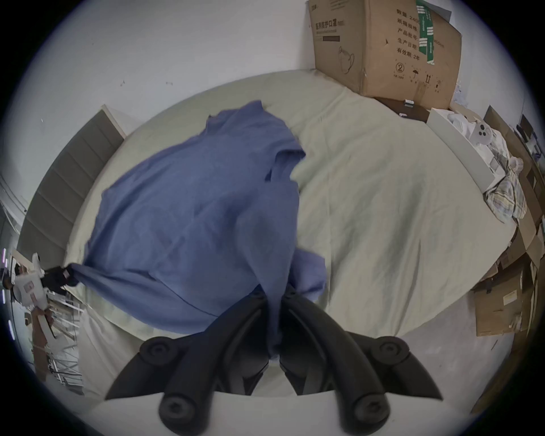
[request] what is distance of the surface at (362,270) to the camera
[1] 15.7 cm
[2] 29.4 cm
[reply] 1
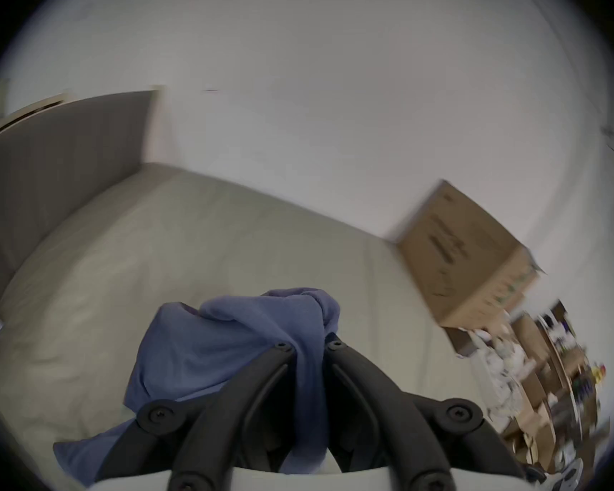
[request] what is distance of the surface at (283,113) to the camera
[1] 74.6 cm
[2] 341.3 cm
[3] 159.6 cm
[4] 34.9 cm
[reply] 1
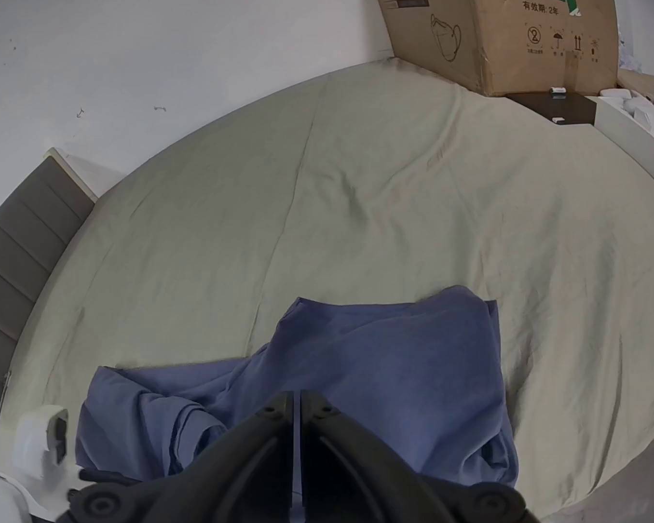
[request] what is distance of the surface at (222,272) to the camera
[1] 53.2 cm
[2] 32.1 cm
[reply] 2
